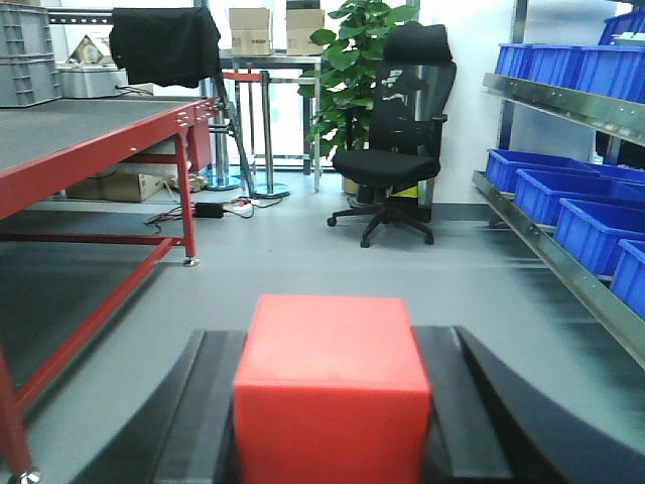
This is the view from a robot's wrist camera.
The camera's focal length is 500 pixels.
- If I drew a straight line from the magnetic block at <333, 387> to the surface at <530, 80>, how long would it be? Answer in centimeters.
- Looks like 237.2cm.
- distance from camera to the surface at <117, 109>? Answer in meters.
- Depth: 2.286m.
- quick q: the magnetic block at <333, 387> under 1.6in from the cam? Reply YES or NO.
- NO
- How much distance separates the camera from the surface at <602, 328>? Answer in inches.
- I'd say 75.6in.
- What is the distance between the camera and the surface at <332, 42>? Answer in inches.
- 130.1in from the camera.
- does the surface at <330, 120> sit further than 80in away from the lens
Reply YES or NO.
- YES
